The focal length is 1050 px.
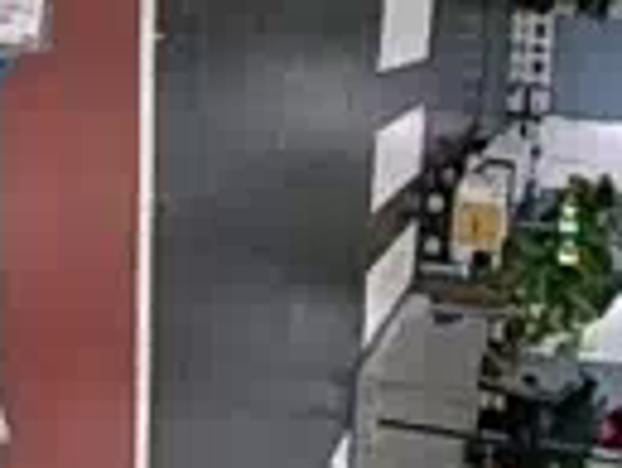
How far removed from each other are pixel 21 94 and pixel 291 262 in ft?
9.004

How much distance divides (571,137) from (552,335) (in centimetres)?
436.3

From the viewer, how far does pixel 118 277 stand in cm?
315.7

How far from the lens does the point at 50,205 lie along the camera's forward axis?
2.698m

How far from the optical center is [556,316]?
30.926 feet

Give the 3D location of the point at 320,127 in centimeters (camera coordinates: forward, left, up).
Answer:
(543.0, -4.0, 55.0)

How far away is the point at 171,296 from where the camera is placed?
3.630 metres

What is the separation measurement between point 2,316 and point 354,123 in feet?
12.763

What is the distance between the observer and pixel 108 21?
2.924 meters

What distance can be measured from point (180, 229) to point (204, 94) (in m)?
0.505

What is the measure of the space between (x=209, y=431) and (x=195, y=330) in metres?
0.518

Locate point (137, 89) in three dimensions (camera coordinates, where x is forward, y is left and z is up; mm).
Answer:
(3168, 535, 443)

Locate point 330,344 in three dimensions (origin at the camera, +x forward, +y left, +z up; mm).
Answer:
(6200, -102, -653)

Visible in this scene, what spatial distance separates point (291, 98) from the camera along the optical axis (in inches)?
190.45

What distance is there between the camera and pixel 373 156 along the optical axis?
6.925 metres

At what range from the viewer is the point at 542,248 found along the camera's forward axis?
9.696m

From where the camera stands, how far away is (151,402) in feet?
11.581

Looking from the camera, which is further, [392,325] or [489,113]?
[489,113]

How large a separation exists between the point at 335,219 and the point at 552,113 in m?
7.895
